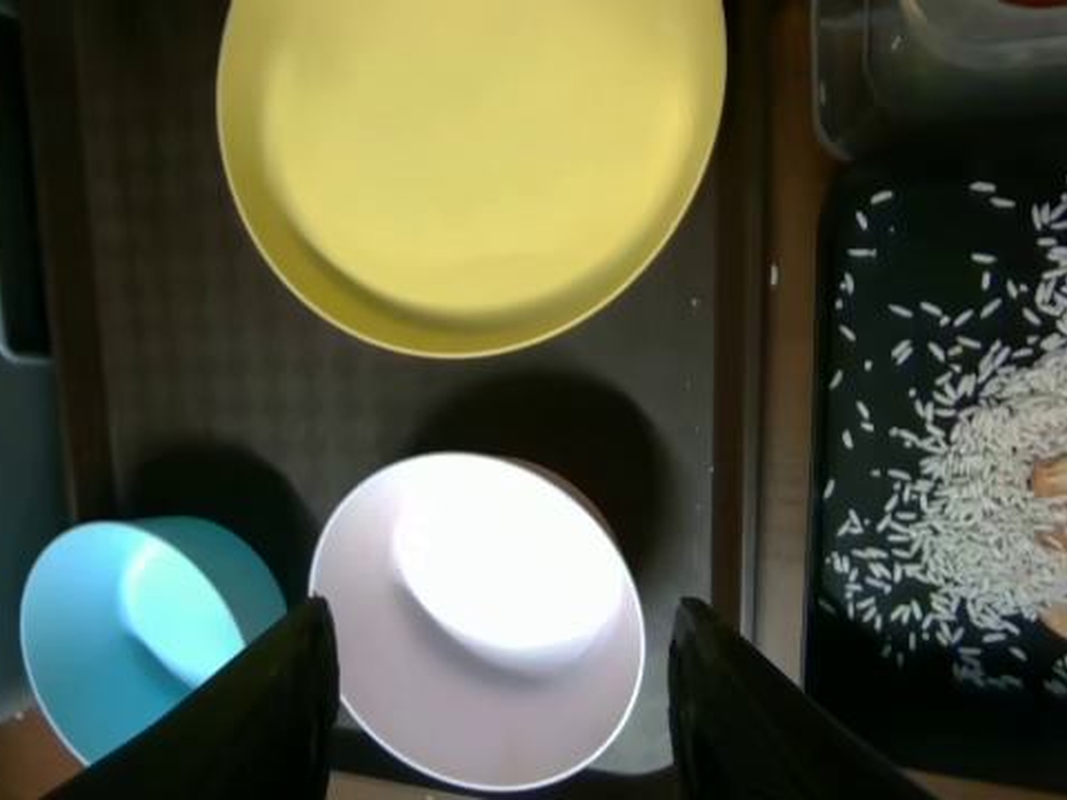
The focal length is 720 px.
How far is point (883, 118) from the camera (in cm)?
22.5
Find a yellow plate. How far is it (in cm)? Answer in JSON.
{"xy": [467, 136], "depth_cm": 26.5}
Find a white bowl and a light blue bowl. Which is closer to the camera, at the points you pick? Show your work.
White bowl: at (472, 581), depth ≈ 28.9 cm
Light blue bowl: at (152, 590), depth ≈ 33.8 cm
Comparison: 28.9 < 33.8
Closer to the camera: white bowl
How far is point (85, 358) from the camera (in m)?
0.329
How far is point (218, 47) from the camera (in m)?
0.292
